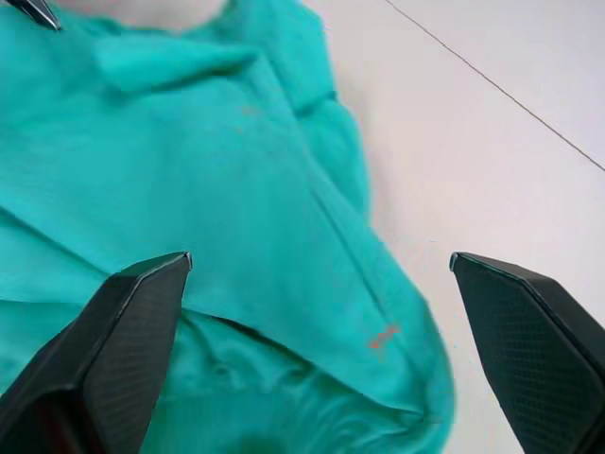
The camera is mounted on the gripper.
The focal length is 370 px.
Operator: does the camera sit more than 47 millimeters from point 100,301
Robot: yep
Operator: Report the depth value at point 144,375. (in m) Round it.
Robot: 0.07
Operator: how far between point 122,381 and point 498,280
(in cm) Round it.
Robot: 7
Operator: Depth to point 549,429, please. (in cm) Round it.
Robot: 7
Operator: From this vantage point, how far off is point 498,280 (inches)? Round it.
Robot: 3
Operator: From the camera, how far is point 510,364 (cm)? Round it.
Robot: 8
